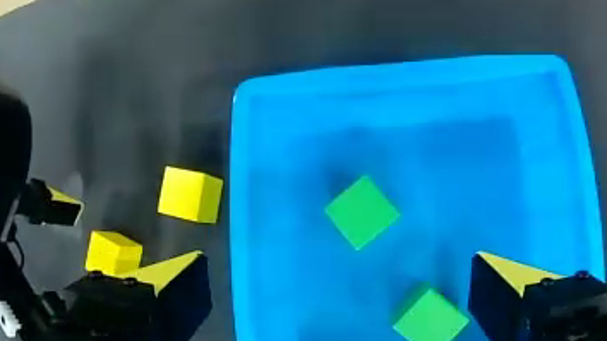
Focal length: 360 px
Question: If a strip of tape covers one side edge of the picture far enough to hide the green cube seen at (x=362, y=211) but not the yellow cube seen at (x=191, y=196), which edge is it on: left or right?
Options: left | right
Answer: right

Question: If the yellow cube seen at (x=191, y=196) and the green cube seen at (x=362, y=211) were swept rightward together in the camera's view, which of the green cube seen at (x=362, y=211) or the yellow cube seen at (x=191, y=196) would be at the back, liable to be bumped from behind?
Options: the yellow cube | the green cube
Answer: the yellow cube

